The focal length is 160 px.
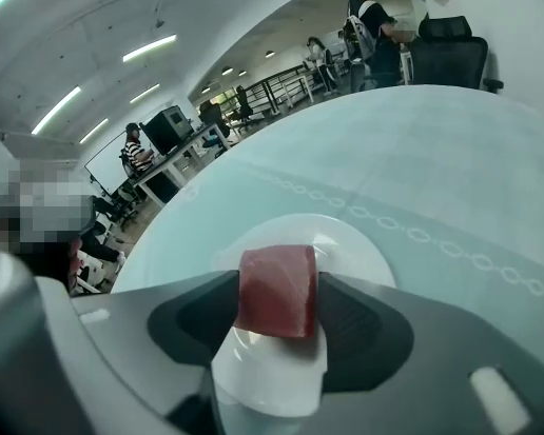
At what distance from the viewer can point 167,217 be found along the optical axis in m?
0.354

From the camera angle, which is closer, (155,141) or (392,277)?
(392,277)

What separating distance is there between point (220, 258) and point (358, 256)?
0.146m

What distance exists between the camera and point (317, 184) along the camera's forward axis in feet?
0.655

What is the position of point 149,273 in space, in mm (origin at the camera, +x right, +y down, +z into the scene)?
(-216, 103, 241)

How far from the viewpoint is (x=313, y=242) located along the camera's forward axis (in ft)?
0.478

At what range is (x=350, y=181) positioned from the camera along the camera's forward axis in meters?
0.176

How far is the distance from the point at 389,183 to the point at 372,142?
0.100m

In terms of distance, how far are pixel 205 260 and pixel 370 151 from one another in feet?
0.904

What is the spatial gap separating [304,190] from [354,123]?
0.663 ft

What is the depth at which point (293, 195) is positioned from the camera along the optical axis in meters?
0.207

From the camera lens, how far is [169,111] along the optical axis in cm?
155.1

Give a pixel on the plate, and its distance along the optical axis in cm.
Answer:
[354, 248], 12.4 cm

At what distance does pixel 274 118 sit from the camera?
11.554 ft

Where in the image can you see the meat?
(278,290)

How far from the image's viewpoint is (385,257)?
0.110m

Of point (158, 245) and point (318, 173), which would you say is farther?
point (158, 245)

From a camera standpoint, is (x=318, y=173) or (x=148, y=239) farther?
(x=148, y=239)

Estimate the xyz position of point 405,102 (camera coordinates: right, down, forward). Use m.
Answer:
(0.304, -0.254, 0.235)
